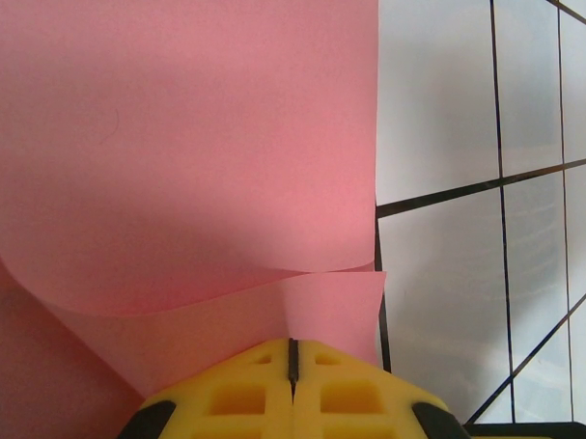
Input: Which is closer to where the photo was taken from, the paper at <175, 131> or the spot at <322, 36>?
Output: The paper at <175, 131>.
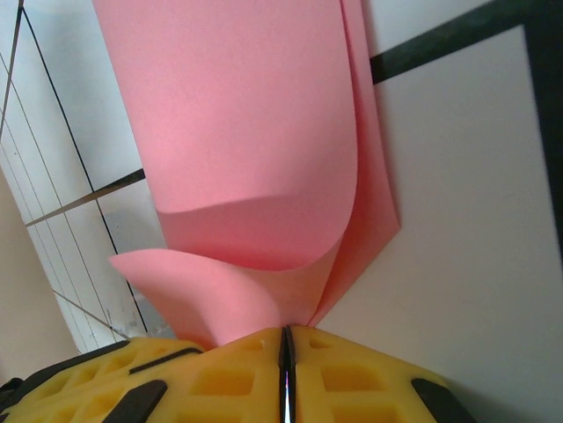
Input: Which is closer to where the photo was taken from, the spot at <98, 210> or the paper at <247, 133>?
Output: The paper at <247, 133>.
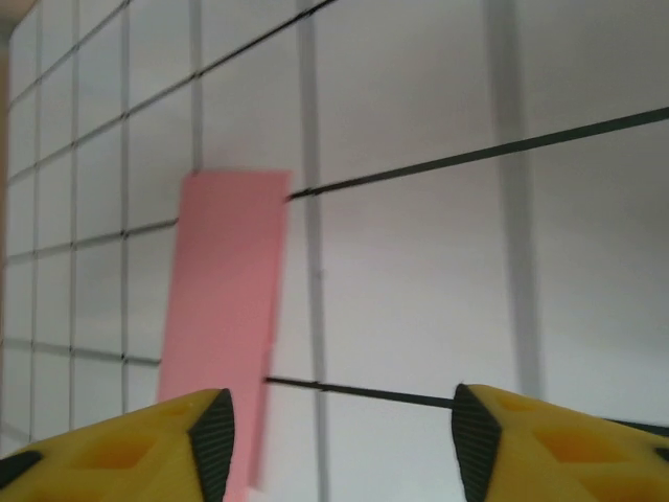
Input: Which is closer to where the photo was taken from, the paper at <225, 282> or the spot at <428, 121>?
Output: The spot at <428, 121>.
